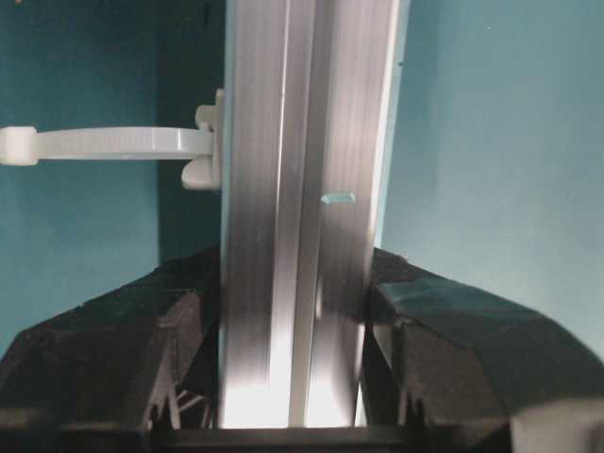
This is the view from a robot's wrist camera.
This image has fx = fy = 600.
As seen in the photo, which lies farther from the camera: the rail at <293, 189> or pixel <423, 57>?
Of the rail at <293, 189> and pixel <423, 57>, the more distant from the viewpoint is pixel <423, 57>.
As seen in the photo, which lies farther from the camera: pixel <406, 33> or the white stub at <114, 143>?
Of pixel <406, 33> and the white stub at <114, 143>, the more distant from the viewpoint is pixel <406, 33>.
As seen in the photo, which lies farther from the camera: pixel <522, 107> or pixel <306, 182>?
Of pixel <522, 107> and pixel <306, 182>, the more distant from the viewpoint is pixel <522, 107>.
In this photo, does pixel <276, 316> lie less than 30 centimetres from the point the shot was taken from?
yes
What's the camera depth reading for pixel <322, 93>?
From the look of it, pixel <322, 93> is 11.0 centimetres from the camera.
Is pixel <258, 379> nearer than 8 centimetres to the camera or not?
no
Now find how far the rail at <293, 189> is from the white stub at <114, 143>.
The actual distance between the white stub at <114, 143> and the rail at <293, 189> is close to 3.6 centimetres.
